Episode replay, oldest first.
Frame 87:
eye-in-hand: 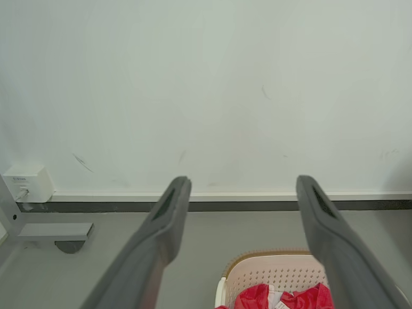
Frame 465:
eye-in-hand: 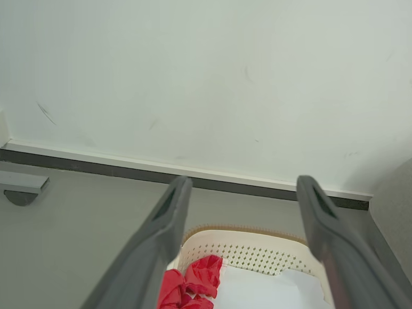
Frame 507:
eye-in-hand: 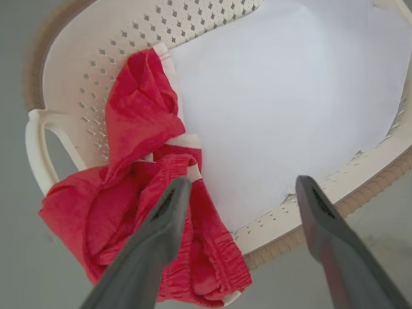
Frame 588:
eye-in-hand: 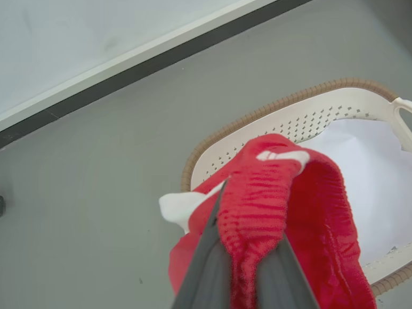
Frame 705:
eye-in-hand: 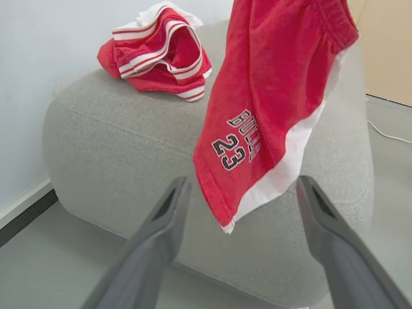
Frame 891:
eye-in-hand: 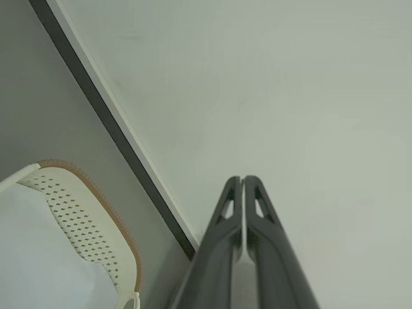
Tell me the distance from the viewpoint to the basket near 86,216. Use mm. 493 millimetres
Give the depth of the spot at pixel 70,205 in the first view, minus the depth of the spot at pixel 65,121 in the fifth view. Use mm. 375 millimetres
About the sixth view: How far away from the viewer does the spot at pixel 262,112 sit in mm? 608 millimetres
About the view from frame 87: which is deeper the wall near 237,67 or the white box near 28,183 The white box
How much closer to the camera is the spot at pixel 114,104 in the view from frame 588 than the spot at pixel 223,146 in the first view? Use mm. 108 millimetres
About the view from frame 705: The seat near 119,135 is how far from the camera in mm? 395 millimetres
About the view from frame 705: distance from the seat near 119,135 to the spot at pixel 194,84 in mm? 135 millimetres
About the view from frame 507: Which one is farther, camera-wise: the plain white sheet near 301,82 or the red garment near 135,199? The plain white sheet
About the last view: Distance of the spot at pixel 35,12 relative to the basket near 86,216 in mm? 475 millimetres
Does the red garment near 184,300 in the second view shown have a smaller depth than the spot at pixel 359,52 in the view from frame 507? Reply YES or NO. NO
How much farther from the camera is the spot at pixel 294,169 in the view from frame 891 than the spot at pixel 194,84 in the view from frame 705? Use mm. 255 millimetres
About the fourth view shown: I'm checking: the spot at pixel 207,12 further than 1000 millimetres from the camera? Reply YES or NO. NO
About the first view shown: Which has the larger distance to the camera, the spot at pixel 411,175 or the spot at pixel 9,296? The spot at pixel 411,175
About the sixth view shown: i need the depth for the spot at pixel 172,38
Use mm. 577 millimetres
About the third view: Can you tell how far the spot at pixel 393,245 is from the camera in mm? 299 millimetres
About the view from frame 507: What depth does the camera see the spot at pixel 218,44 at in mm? 301 millimetres
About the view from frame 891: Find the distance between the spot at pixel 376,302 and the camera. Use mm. 837 millimetres
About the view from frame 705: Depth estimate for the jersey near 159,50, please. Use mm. 402 millimetres
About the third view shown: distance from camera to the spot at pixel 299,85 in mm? 272 millimetres
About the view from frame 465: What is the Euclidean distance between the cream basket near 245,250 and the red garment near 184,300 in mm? 176 millimetres
